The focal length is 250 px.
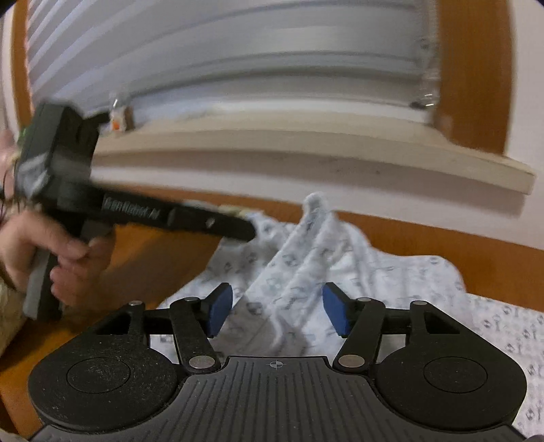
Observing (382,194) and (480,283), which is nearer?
(480,283)

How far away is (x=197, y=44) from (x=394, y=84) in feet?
1.007

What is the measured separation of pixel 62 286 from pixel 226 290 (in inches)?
5.72

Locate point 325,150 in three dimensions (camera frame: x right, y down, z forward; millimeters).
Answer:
(50, -82, 244)

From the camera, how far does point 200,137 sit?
0.292 meters

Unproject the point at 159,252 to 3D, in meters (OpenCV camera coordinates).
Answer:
(-0.128, 0.023, 0.260)

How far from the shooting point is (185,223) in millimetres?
152

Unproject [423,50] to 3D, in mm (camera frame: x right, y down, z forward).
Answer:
(184, -225, 215)

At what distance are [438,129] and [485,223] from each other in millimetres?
130

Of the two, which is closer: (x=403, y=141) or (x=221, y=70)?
(x=403, y=141)

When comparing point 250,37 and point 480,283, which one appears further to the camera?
point 250,37

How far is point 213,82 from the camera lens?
35.4 centimetres

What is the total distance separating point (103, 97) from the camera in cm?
44.1

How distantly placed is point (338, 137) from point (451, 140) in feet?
0.405

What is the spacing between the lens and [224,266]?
0.697 feet

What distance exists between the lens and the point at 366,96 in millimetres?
292

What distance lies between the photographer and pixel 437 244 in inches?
9.16

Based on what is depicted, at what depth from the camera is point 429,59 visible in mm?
212

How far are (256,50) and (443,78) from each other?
0.254 meters

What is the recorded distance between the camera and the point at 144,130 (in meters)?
0.344

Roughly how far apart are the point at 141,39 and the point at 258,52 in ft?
0.851

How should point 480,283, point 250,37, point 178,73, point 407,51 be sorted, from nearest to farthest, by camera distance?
point 480,283, point 407,51, point 250,37, point 178,73

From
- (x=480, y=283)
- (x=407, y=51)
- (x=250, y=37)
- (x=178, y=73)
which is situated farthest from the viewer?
(x=178, y=73)
